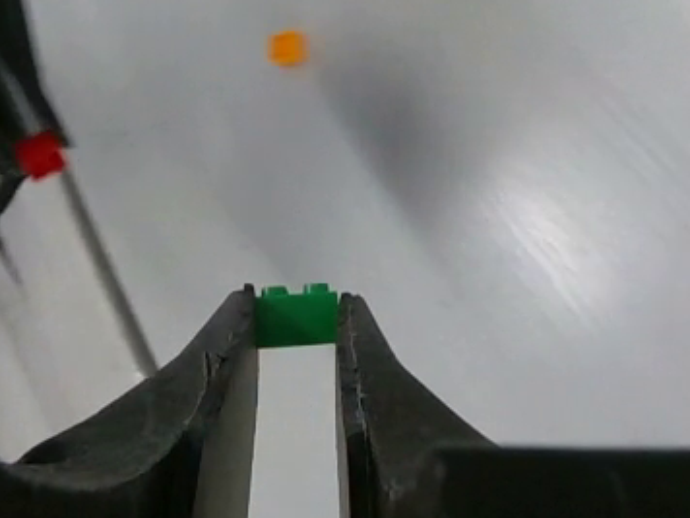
Prompt: Which sits closer to the camera, point <512, 96> or point <26, 276>, in this frame?
Response: point <512, 96>

Prompt: Camera-to-point <681, 435> range?
Response: around 29.2 centimetres

Prompt: How distant is point <10, 239> from point <26, 276>?
Response: around 4.0 centimetres

Prompt: Guess how far point <442, 326> is from the lens.
Response: around 35.8 centimetres

Prompt: From the camera, how far is point <10, 239>?
Response: around 61.0 centimetres

Prompt: I want to know how far point <475, 402> is from point <580, 32>.
Response: around 16.7 centimetres

Prompt: Could you work out the distance between point <442, 326> and point <512, 96>?
Response: around 11.0 centimetres

Prompt: Give the depth of point <580, 32> relative to the camera.
Response: around 31.6 centimetres

